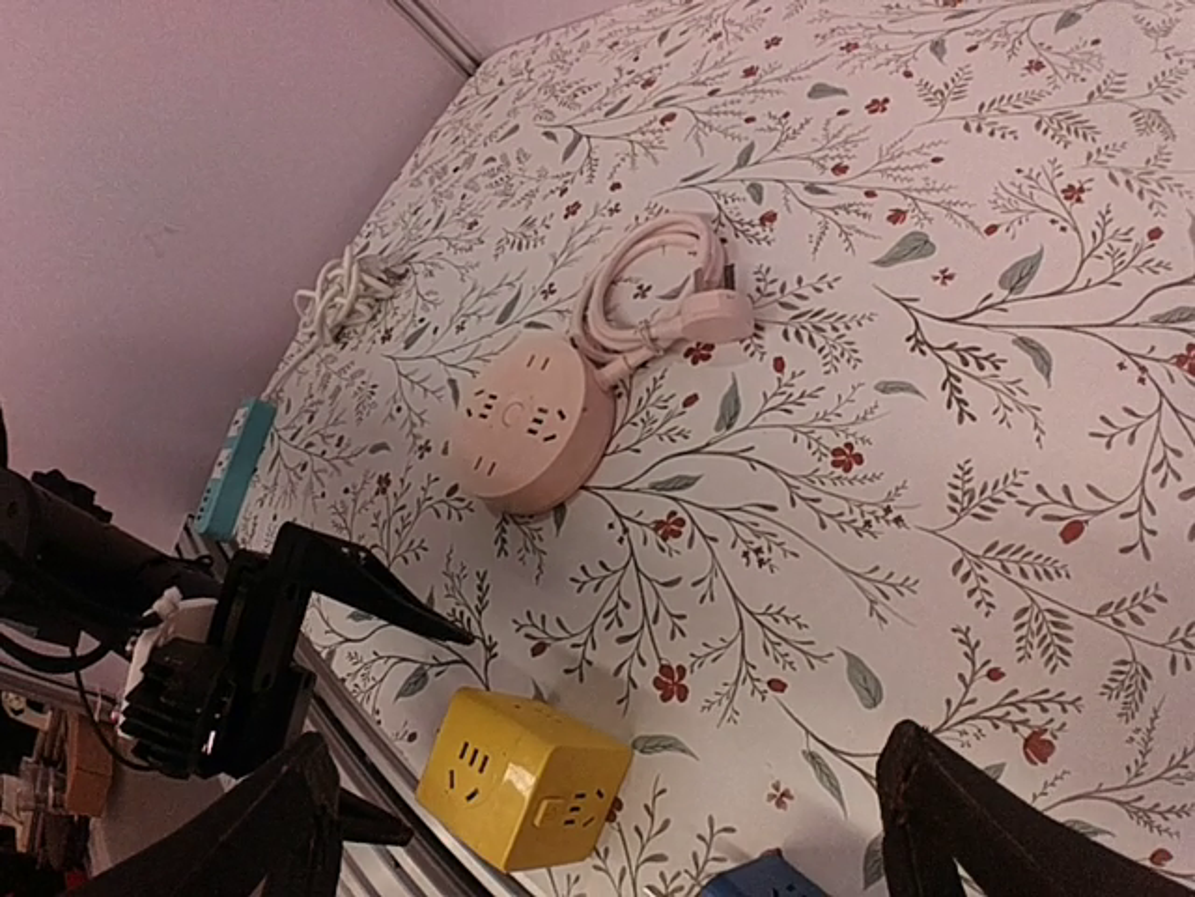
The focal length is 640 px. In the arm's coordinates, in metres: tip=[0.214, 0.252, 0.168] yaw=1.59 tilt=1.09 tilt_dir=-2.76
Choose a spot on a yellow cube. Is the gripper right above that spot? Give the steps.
Yellow cube: at (520, 780)
Where the gripper would land: (850, 765)
Gap right in the image ≈ -0.107 m
Gap up in the image ≈ 0.002 m
Image right, in the arm's axes = (cos(yaw), sin(yaw)) = (cos(1.59), sin(1.59)) = (-0.019, 1.000)
Image up, in the arm's axes = (-sin(yaw), cos(yaw)) = (-1.000, -0.019)
Move = gap right · image right + gap up · image up = -0.107 · (-0.019, 1.000) + 0.002 · (-1.000, -0.019) = (0.000, -0.107) m
New position = tip + move = (0.214, 0.252) + (0.000, -0.107) = (0.214, 0.145) m
Distance to move = √(0.000² + (-0.107)²) = 0.107 m
Lined up (within 0.02 m)? 0.107 ≥ 0.02, so no
